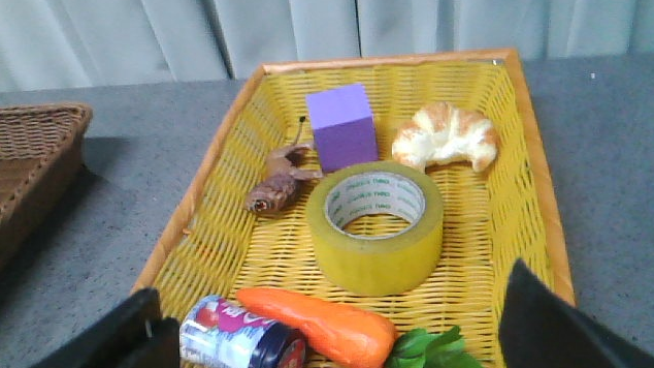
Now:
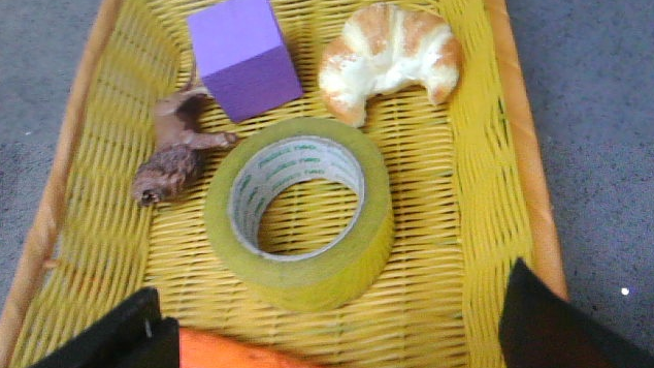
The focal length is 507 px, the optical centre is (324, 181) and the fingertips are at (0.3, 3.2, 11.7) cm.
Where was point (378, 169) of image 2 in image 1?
[435, 194]
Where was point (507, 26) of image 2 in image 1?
[533, 118]
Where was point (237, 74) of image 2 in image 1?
[336, 133]
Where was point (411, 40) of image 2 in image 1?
[463, 125]
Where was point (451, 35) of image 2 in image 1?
[492, 126]
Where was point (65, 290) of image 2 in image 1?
[192, 252]
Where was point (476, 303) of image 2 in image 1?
[502, 298]
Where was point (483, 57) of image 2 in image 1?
[515, 139]
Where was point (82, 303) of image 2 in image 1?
[201, 264]
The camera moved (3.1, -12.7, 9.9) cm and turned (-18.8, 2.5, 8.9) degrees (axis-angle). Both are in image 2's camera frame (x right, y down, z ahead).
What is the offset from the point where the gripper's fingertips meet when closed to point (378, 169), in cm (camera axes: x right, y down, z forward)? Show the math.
Match in image 1: (435, 194)
Lens distortion: small
With the camera's turn undone = (435, 194) rotated by (18.8, -2.5, -8.9) degrees = (404, 7)
Parallax in y = 7 − 169 = -162 px
Pixels from centre = 7 − 181 = -174 px
Depth = (focal length × move down − pixels from centre × move ahead) ÷ parallax = (507 × (-12.7) − (-174) × 9.9) ÷ (-162) = (-6438.9 − (-1722.6)) ÷ (-162) = -4716.3 ÷ (-162) = 29.1 cm
Right of the camera = (x − centre x) × depth ÷ focal length = (378 − 324) × 29.1 ÷ 507 = 3.1 cm
Down from the camera = (y − centre y) × depth ÷ focal length = (169 − 181) × 29.1 ÷ 507 = -0.7 cm
Offset = (right, down, depth) − fingertips = (3.1, -0.7, 29.1) − (0.3, 3.2, 11.7) = (2.8, -3.9, 17.4) cm
Between the fingers? no
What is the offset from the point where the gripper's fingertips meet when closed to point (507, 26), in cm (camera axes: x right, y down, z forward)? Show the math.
Match in image 1: (533, 118)
Lens distortion: small
With the camera's turn undone = (533, 118) rotated by (18.8, -2.5, -8.9) degrees = (502, -96)
Parallax in y = -96 − 26 = -122 px
Pixels from centre = -96 − 181 = -277 px
Depth = (focal length × move down − pixels from centre × move ahead) ÷ parallax = (507 × (-12.7) − (-277) × 9.9) ÷ (-122) = (-6438.9 − (-2742.3)) ÷ (-122) = -3696.6 ÷ (-122) = 30.3 cm
Right of the camera ≈ 10.8 cm
Down from the camera ≈ -9.2 cm
Offset = (right, down, depth) − fingertips = (10.8, -9.2, 30.3) − (0.3, 3.2, 11.7) = (10.5, -12.4, 18.6) cm
Between the fingers? no
